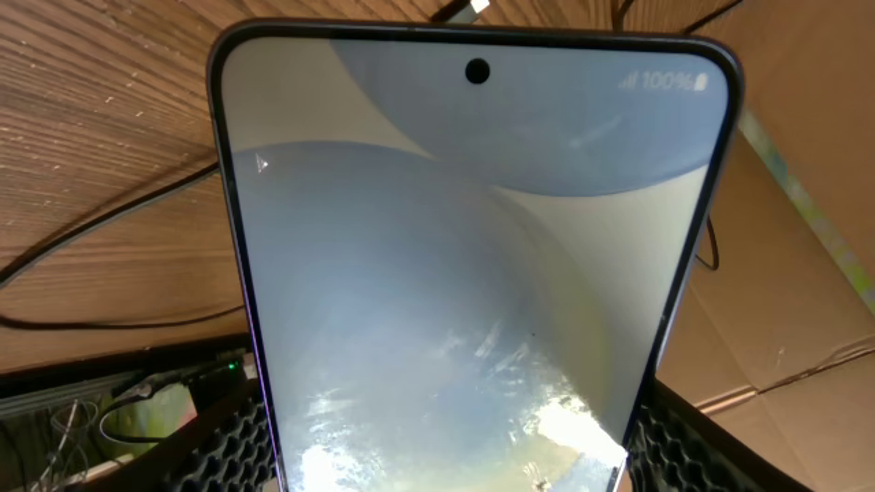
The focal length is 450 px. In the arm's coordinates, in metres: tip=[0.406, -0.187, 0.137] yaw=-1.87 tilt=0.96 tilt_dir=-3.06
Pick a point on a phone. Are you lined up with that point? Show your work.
Phone: pixel (472, 168)
Spot straight below the gripper: (434, 404)
Error right in the image ≈ 0.021 m
Error up in the image ≈ 0.040 m
Image right, in the arm's axes = (cos(yaw), sin(yaw)) = (cos(-1.87), sin(-1.87)) = (-0.295, -0.956)
Image up, in the arm's axes = (-sin(yaw), cos(yaw)) = (0.956, -0.295)
Move = error right × image right + error up × image up = 0.021 × (-0.295, -0.956) + 0.040 × (0.956, -0.295) = (0.032, -0.032) m
Goal = tip + move = (0.406, -0.187) + (0.032, -0.032) = (0.438, -0.219) m
Distance to move = √(0.032² + (-0.032)²) = 0.045 m
Lined up (within 0.02 m)? 0.045 ≥ 0.02, so no
